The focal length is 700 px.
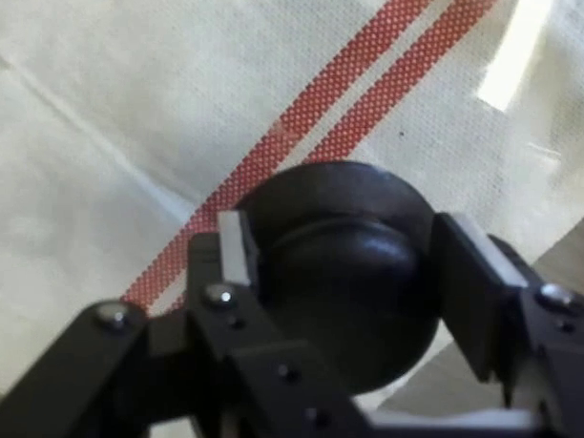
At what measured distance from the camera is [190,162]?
0.709 feet

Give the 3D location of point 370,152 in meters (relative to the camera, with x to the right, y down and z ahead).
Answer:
(0.024, -0.021, 0.222)

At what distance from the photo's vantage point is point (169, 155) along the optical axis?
0.215 metres

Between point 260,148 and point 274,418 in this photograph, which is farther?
point 260,148

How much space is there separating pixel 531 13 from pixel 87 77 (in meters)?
0.133

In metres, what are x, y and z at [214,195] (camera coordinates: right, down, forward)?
(-0.025, -0.008, 0.220)

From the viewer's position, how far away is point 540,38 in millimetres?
215

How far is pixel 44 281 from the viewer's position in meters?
0.225

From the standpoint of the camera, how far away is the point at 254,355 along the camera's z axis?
4.06 inches

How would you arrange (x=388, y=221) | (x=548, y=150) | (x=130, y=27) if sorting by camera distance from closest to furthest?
(x=388, y=221) → (x=130, y=27) → (x=548, y=150)

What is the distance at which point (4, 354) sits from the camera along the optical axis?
0.232m

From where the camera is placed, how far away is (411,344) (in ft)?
0.541

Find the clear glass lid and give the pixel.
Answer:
(134, 74)

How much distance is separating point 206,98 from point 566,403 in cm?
14.1

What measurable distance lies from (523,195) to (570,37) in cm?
5.0

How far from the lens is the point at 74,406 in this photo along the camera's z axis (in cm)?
9.6

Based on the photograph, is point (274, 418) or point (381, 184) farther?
point (381, 184)

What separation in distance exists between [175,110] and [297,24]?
0.146 feet
